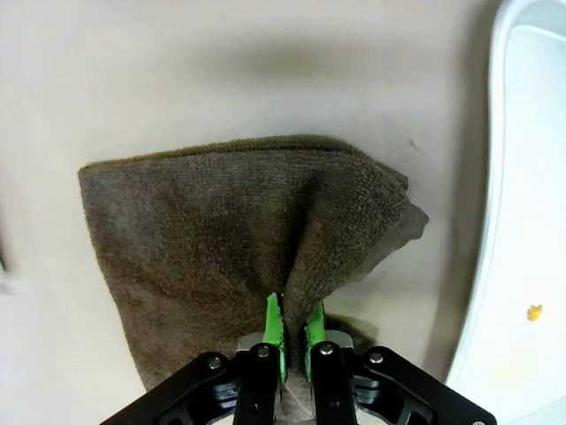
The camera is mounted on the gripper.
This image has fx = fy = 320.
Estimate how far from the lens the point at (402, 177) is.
Roughly 133 mm.

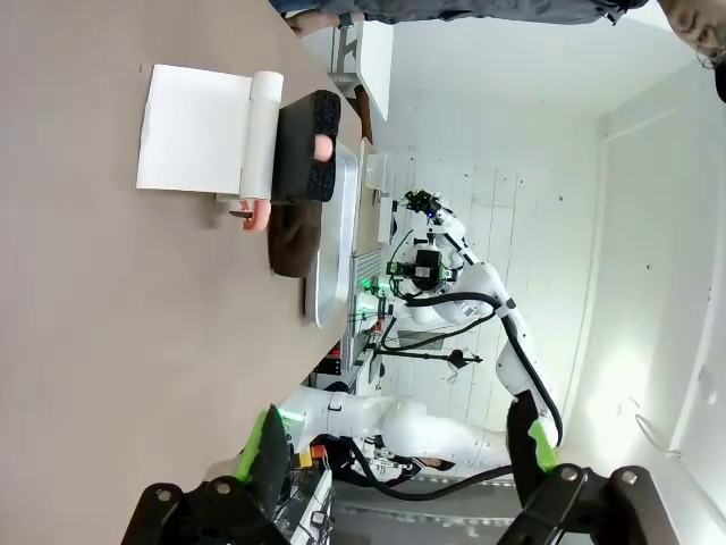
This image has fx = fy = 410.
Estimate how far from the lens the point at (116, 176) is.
Roughly 257 mm.

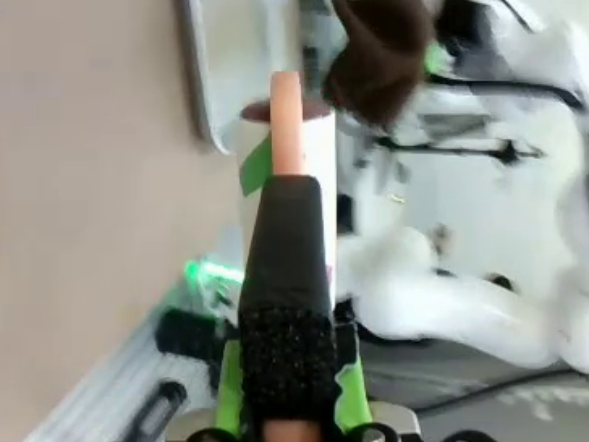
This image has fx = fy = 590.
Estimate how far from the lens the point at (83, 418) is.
Roughly 743 mm.

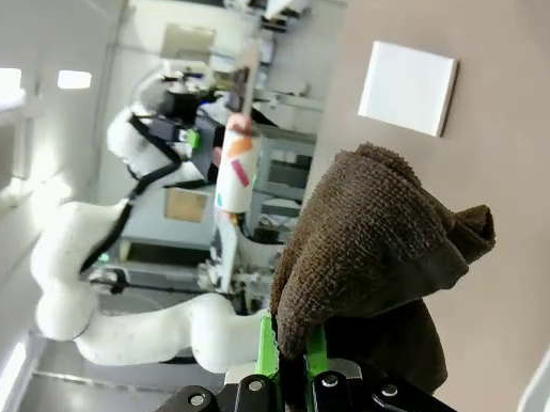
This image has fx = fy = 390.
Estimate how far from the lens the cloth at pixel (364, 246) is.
Roughly 112 mm.

